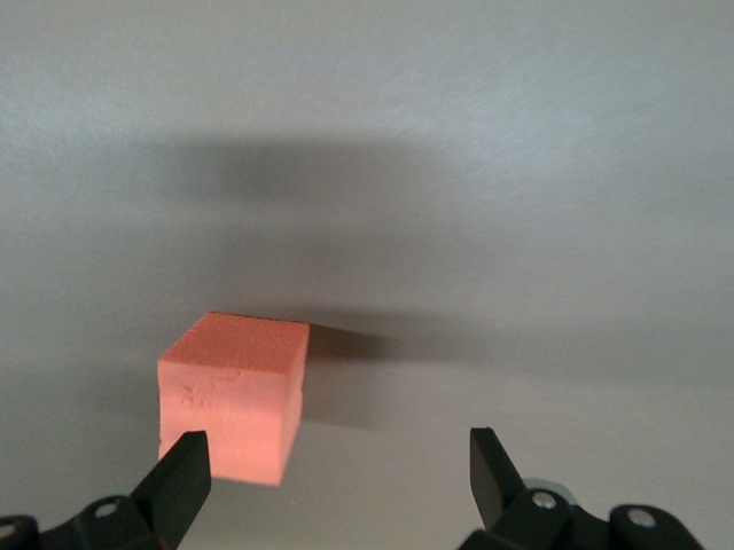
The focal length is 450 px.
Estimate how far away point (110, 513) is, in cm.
10.2
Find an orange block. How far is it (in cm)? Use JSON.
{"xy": [231, 378], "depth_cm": 20.7}
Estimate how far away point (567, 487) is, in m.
0.282
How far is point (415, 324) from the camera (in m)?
0.258
